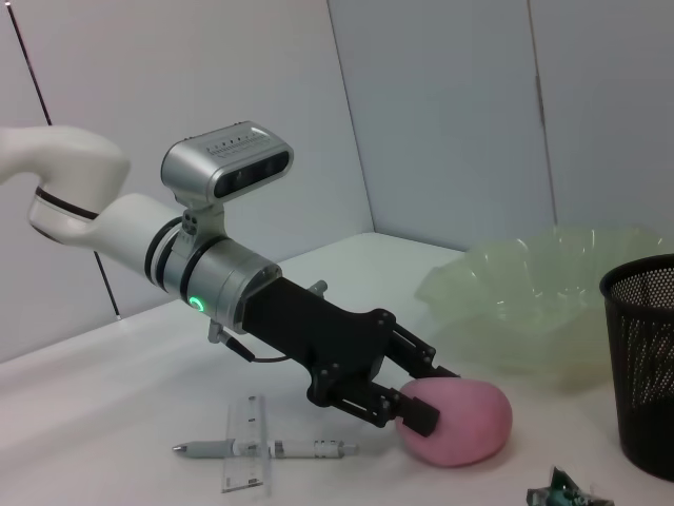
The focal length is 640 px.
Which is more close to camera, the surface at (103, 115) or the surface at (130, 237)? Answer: The surface at (130, 237)
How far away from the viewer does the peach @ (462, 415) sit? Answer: 15.4 inches
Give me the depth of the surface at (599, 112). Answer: 22.1 inches
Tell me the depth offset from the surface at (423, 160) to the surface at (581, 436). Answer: -16.3 inches
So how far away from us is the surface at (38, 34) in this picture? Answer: 29.6 inches
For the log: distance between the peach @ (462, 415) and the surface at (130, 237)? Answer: 10.2 inches
